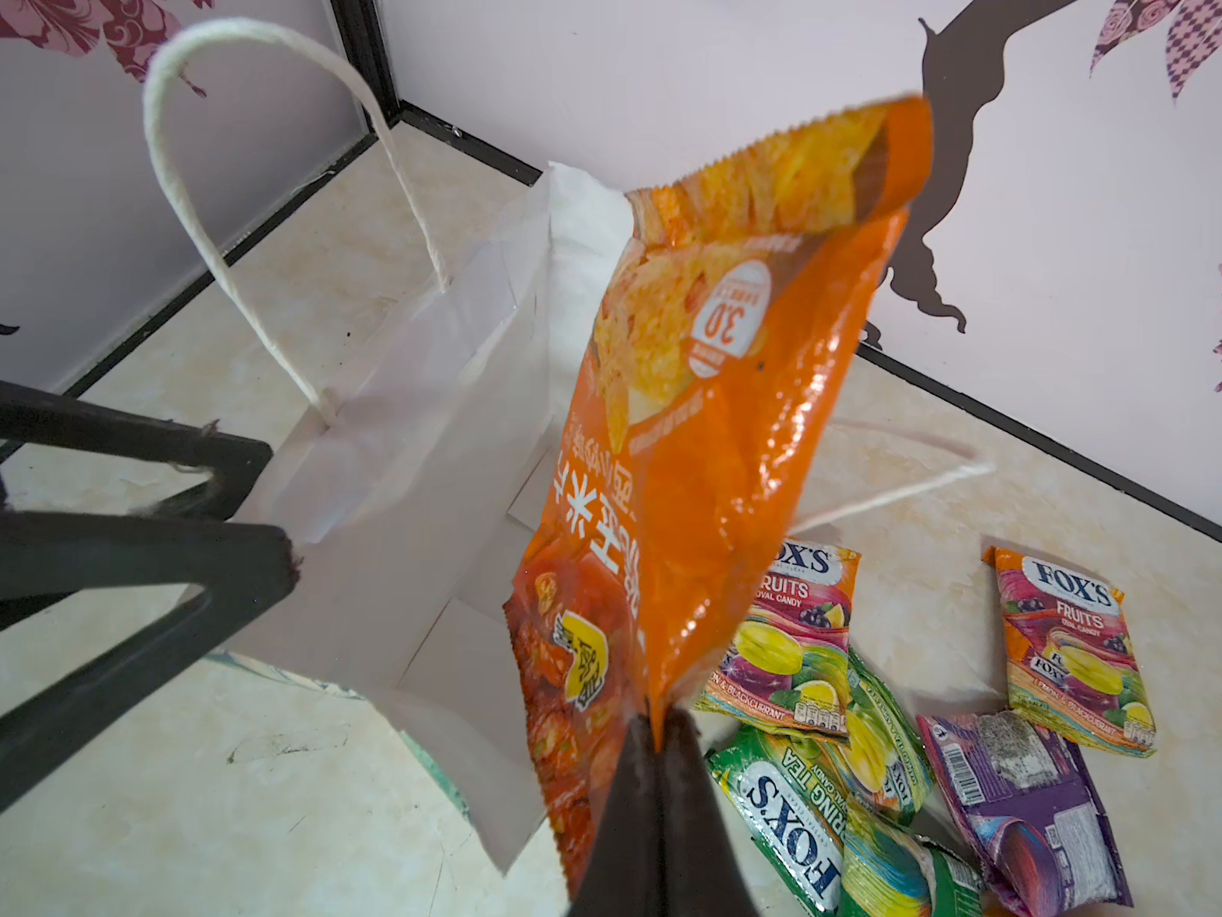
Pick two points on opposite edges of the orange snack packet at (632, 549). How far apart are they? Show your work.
Actual size ≈ 13.5 cm
Edge pixels: (540, 784), (800, 127)
Apparent size = √((800 - 540)² + (784 - 127)²) = 707 px
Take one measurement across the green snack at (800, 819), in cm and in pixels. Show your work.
Actual size ≈ 7.0 cm
Edge pixels: (758, 846), (846, 792)
Apparent size = √((846 - 758)² + (846 - 792)²) = 103 px
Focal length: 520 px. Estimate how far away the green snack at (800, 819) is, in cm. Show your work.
Distance = focal length · actual size / apparent size = 520 · 7.0 / 103 = 35.3 cm
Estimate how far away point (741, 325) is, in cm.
8.4
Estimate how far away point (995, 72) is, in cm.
40.2
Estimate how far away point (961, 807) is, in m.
0.373
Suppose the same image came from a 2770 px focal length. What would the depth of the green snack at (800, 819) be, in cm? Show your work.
Distance = focal length · actual size / apparent size = 2770 · 7.0 / 103 = 188.3 cm
